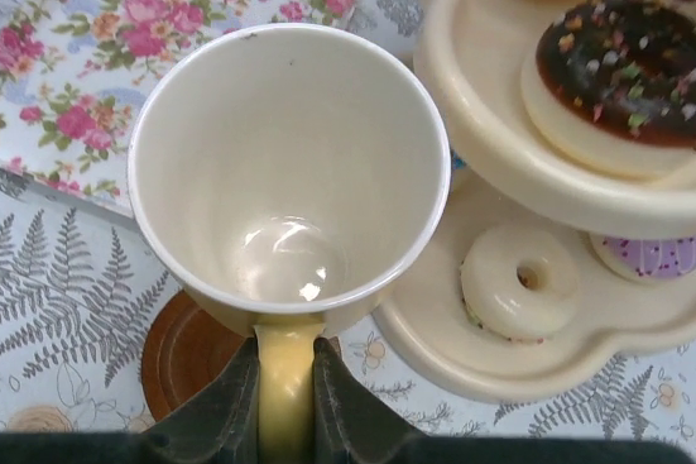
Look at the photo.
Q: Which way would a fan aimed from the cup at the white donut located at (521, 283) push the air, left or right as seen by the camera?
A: right
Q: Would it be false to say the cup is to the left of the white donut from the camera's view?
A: no
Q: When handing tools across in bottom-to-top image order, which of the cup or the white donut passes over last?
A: the cup
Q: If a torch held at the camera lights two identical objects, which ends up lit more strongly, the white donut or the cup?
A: the cup
